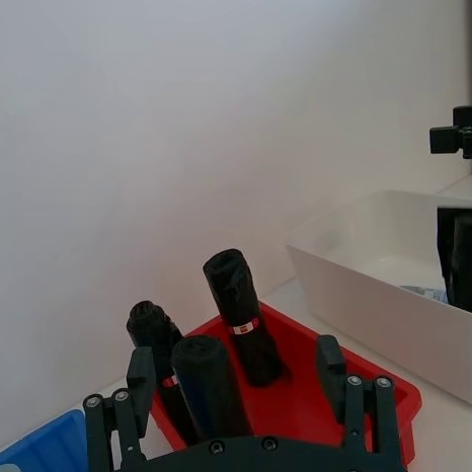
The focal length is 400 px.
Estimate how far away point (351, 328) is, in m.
0.471
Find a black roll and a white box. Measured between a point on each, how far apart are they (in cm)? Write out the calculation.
Black roll: pixel (227, 269), depth ≈ 39.6 cm
White box: pixel (373, 246), depth ≈ 61.2 cm
Gap across the image ≈ 22.9 cm
Depth gap = 61.2 - 39.6 = 21.6 cm
Distance = √(gap across the image² + depth gap²) = √(22.9² + 21.6²) = 31.5 cm
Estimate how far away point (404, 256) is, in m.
0.594
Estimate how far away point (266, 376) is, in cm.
44.0
